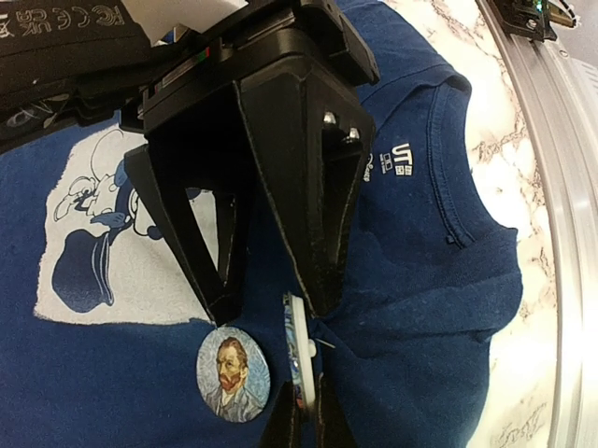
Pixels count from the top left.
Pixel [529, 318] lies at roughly 0.138 metres from the camera.
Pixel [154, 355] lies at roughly 0.155 metres from the camera.
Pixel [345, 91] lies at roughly 0.098 metres from the camera.
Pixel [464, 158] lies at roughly 0.175 metres from the camera.
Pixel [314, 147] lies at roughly 0.083 metres from the camera.
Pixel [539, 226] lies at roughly 0.155 metres from the camera.
